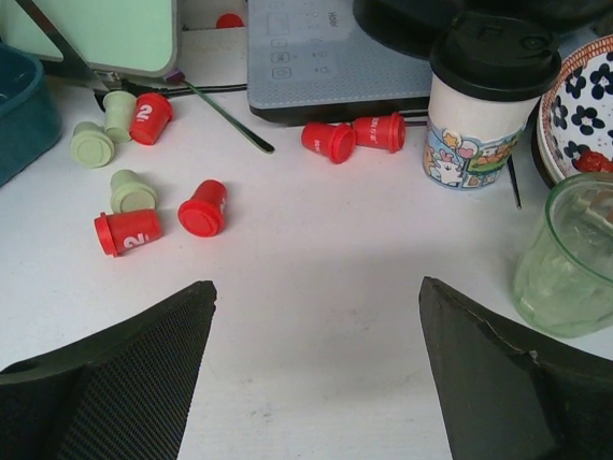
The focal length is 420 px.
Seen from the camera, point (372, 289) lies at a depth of 31 cm.
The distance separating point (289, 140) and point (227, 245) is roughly 13 cm.
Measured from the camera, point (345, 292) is 31 cm away.
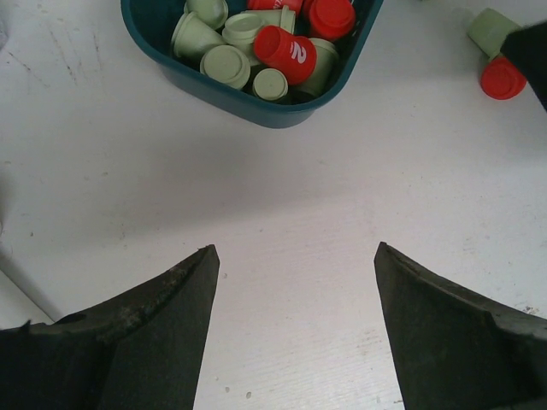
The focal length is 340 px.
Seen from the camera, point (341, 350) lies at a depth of 26 cm.
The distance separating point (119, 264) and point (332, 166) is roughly 19 cm.
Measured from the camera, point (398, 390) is 26 cm away.
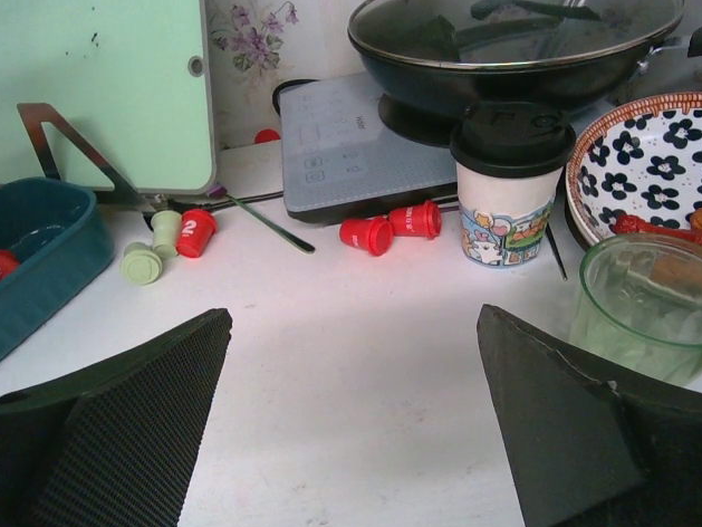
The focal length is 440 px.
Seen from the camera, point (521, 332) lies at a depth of 11 cm.
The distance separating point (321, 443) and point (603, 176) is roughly 31 cm.
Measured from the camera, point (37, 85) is 45 cm away.
